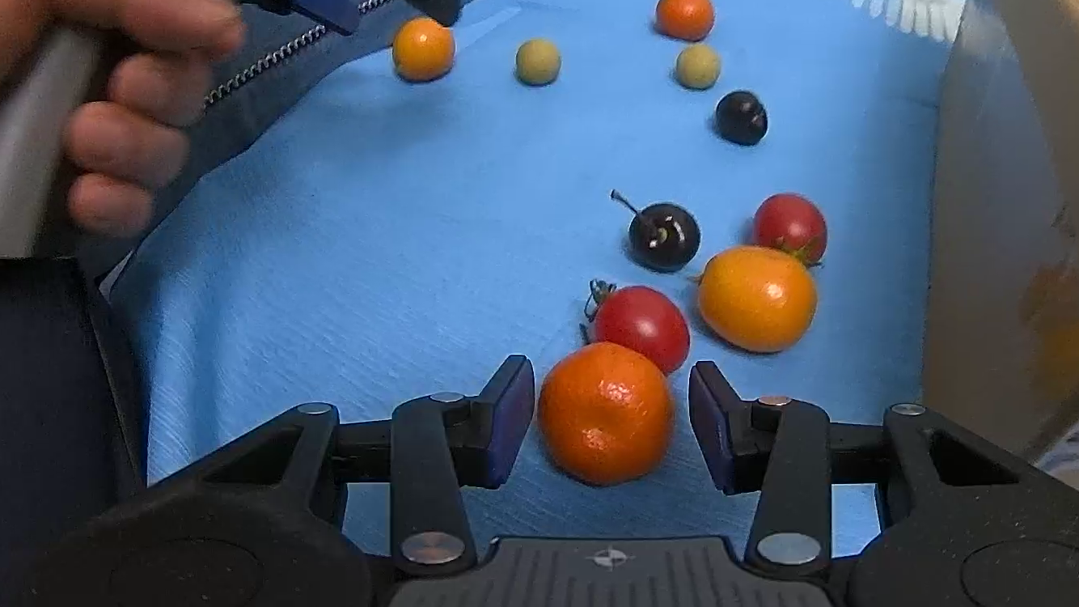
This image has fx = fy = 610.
Judging by the image, how wide do you think the tangerine @ [755, 292] is in inches?
1.6
Quick one: depth of the dark cherry @ [665, 233] in inches?
9.1
Of the red tomato @ [786, 222] and the tangerine @ [755, 292], which sits deeper in the scene?
red tomato
